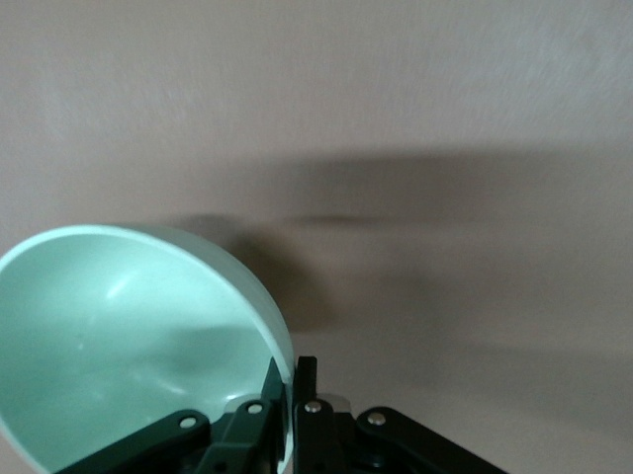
- i need the depth for the green bowl located at (119, 336)
Options: 18.9 cm | 29.7 cm
- 18.9 cm
- Camera-to-point at (436, 275) range?
Options: 15.9 cm | 7.6 cm
- 15.9 cm
- distance the point at (266, 265) and the green bowl located at (119, 336)
Options: 8.1 cm | 4.4 cm
- 8.1 cm
- Estimate depth: the point at (447, 114).
Options: 14.3 cm | 5.4 cm | 8.8 cm | 3.3 cm
- 14.3 cm
- How far is it from the point at (447, 114) over to the point at (475, 230)?
Options: 2.3 cm | 4.6 cm
- 4.6 cm
- Check whether the point at (266, 265) lies at a greater depth than the point at (475, 230).
Options: No | Yes
- Yes
